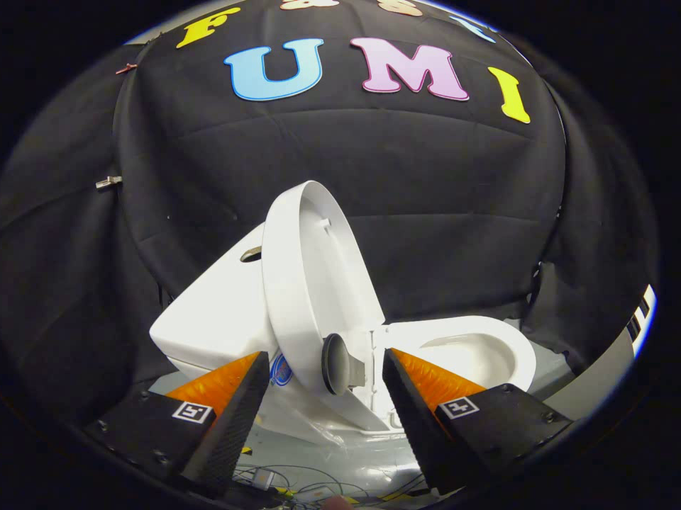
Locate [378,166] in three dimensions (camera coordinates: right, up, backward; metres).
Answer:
(0.117, 0.306, -0.634)

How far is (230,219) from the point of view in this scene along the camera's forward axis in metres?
0.723

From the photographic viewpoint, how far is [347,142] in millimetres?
592

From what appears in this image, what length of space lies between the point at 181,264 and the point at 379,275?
84.8 centimetres

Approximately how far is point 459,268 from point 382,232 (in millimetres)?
376

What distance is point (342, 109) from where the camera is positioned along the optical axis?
53.1 centimetres

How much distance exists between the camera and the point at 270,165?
62.4 cm

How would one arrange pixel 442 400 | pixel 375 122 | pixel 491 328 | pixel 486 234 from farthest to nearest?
pixel 486 234 > pixel 375 122 > pixel 491 328 > pixel 442 400

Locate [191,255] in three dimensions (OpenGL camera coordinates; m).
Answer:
(-0.618, 0.001, -0.804)

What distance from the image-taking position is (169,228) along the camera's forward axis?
734 millimetres

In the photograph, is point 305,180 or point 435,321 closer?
point 435,321

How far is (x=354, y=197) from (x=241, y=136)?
1.392 feet

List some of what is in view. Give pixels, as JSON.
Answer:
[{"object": "lid", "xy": [306, 283]}, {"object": "toilet", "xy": [291, 411]}]

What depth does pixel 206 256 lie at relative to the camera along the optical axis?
2.638 feet

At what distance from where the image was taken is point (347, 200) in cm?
69.4

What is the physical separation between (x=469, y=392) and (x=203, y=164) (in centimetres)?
85.0

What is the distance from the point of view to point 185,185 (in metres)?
0.644

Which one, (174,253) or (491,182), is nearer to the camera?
(491,182)
